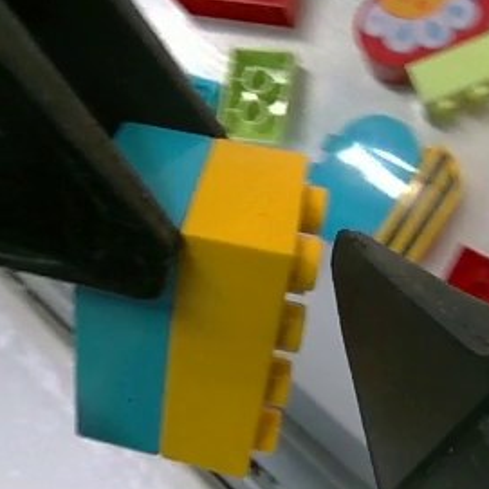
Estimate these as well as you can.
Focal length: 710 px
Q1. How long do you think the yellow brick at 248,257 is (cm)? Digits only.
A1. 6.9

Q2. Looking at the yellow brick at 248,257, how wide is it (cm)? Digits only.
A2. 2.4

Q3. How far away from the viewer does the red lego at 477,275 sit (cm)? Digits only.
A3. 30.2

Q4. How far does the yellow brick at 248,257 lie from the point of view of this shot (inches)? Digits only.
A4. 4.9

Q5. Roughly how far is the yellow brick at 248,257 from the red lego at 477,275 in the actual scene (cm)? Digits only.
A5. 21.6

